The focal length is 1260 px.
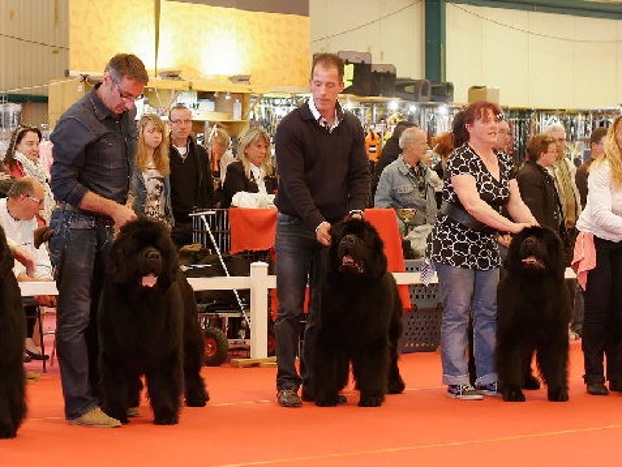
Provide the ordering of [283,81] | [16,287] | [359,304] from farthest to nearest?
[283,81] → [359,304] → [16,287]

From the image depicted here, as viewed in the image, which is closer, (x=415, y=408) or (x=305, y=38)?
(x=415, y=408)

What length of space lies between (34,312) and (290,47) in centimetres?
1020

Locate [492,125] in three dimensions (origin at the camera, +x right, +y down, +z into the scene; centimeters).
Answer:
(97, -58, 675)

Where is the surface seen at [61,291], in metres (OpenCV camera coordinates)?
(-1.11, 0.26, 5.57)

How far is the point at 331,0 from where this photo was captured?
21040mm

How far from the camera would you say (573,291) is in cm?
1026

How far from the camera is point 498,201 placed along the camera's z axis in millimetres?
6755

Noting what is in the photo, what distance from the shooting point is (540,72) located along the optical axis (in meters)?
24.4

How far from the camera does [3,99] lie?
1679 centimetres

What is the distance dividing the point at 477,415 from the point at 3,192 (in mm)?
3989

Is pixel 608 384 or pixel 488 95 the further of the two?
pixel 488 95

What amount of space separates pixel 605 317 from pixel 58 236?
3.22m

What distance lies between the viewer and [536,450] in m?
5.19

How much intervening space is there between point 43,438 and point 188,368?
4.30 feet

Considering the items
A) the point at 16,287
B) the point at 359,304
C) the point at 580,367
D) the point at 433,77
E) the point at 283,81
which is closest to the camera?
the point at 16,287

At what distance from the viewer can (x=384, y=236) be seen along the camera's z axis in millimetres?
8830

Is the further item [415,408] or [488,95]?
[488,95]

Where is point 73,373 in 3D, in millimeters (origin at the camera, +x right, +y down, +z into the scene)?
(-1055, 623, 5566)

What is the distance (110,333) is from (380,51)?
54.5ft

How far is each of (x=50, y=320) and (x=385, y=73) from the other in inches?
278

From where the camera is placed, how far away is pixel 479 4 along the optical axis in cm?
2310

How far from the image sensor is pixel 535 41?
79.5 ft
